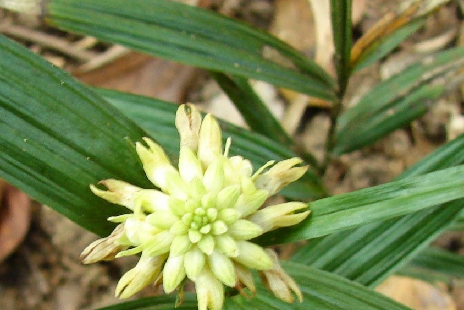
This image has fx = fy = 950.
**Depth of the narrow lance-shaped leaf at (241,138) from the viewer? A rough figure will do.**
19 cm

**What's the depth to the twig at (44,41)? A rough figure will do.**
26 cm

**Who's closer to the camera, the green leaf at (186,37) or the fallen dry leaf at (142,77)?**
the green leaf

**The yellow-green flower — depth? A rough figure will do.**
15 cm

